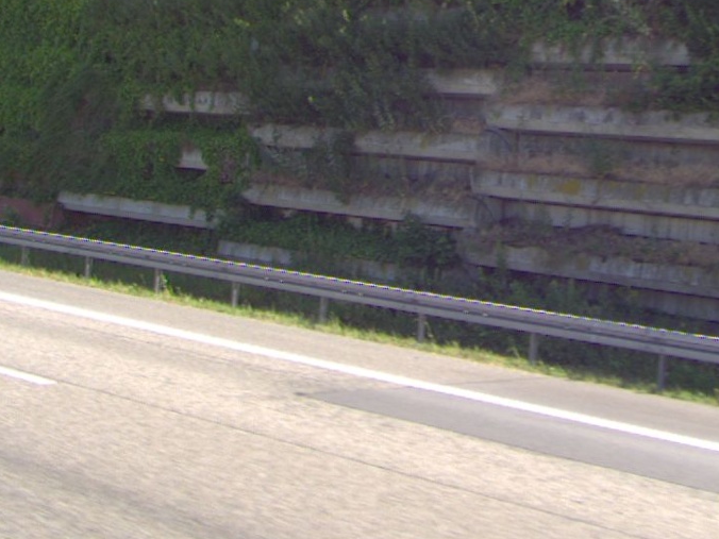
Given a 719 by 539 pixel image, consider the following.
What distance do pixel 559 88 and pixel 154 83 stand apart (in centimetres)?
1094

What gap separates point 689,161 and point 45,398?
1256cm

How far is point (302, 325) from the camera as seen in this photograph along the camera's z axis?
16656mm

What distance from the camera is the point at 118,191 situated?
82.4ft

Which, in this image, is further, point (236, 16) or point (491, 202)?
point (236, 16)

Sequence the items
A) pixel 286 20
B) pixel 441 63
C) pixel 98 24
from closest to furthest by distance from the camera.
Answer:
1. pixel 441 63
2. pixel 286 20
3. pixel 98 24

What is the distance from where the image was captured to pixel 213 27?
24.2 m

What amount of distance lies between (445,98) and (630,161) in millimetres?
3823

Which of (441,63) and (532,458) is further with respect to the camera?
(441,63)

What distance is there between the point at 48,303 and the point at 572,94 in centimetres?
921

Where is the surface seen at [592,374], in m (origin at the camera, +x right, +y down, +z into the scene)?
(3.32, 1.44, 14.58)

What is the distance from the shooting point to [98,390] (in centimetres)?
912

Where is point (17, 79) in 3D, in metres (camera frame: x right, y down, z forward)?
(-8.68, -4.73, 28.58)

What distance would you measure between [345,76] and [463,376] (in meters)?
9.58

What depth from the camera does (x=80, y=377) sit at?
9.67 m

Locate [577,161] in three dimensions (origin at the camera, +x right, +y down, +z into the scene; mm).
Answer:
(3879, -1863, 18287)

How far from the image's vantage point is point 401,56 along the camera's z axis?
20.8m

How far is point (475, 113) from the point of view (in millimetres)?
20127

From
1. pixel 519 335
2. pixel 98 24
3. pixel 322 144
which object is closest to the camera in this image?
pixel 519 335

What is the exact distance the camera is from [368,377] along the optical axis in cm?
1163

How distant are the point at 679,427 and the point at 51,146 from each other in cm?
2029

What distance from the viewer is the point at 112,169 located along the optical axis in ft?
83.6
